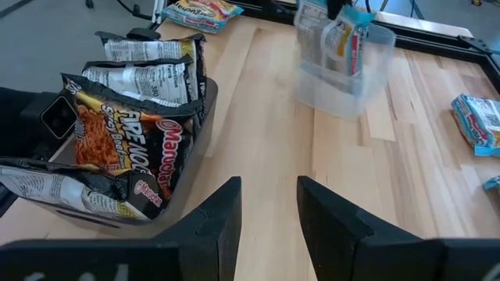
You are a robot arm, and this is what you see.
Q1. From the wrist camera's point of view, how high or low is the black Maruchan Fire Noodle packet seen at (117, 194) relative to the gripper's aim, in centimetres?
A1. About 3.9 cm down.

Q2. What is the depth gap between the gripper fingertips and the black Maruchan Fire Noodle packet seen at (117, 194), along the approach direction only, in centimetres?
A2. That'd be 5.4 cm.

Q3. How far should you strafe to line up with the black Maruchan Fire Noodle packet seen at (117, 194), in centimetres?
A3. About 10.0 cm left.

